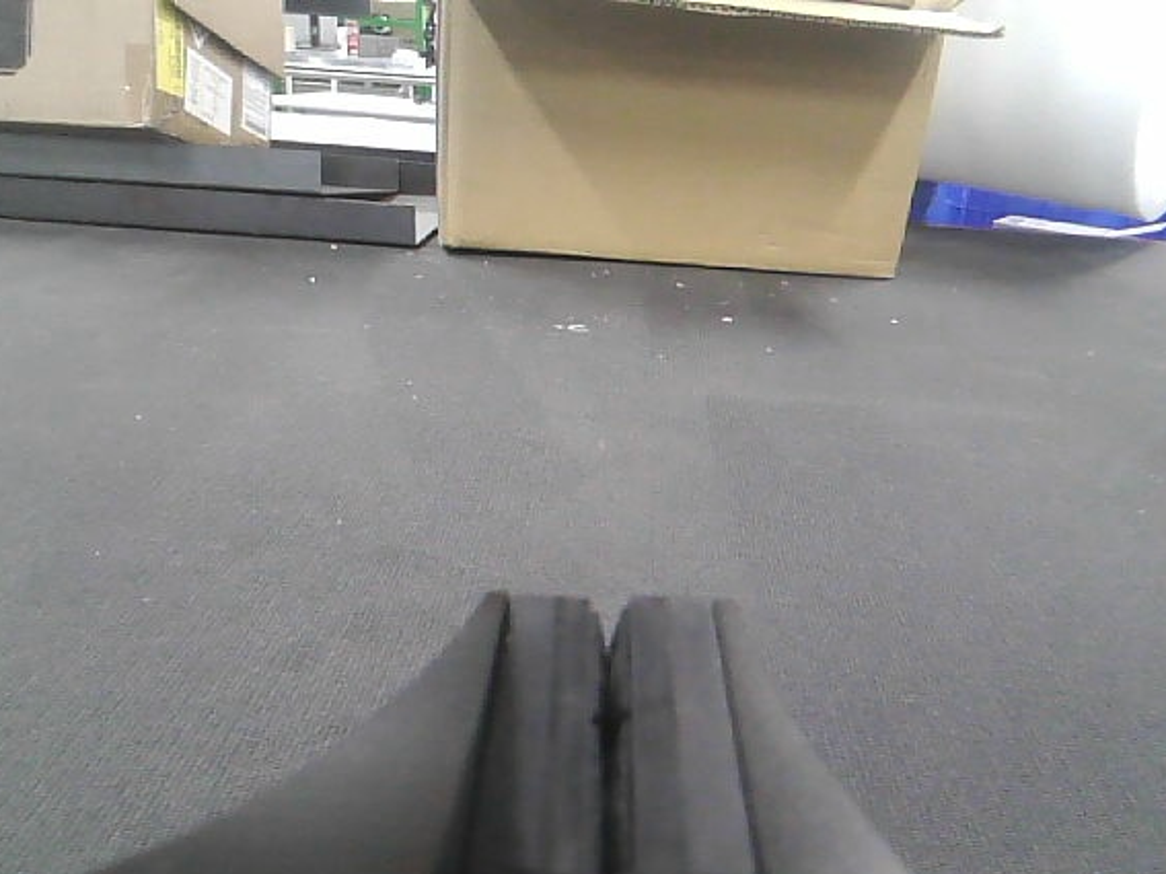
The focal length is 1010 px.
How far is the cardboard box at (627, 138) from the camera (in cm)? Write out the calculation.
Physical span ~ 44.0 cm
Opposite edges: (441, 138), (922, 138)
Apparent span = 922 - 441 = 481 px
Distance from the camera = focal length * physical span / apparent span = 1010 * 44.0 / 481 = 92.4 cm
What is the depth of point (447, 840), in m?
0.069
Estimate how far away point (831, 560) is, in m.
0.446
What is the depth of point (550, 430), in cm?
56.5
